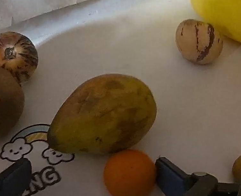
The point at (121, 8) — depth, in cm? Roughly 31.1 cm
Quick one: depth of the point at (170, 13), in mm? Roughly 309 mm
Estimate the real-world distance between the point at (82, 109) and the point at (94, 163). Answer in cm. Roughly 4.7 cm
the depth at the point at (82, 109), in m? Roughly 0.141 m
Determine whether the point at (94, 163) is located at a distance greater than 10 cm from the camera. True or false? True
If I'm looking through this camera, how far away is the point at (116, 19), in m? Roughly 0.296 m
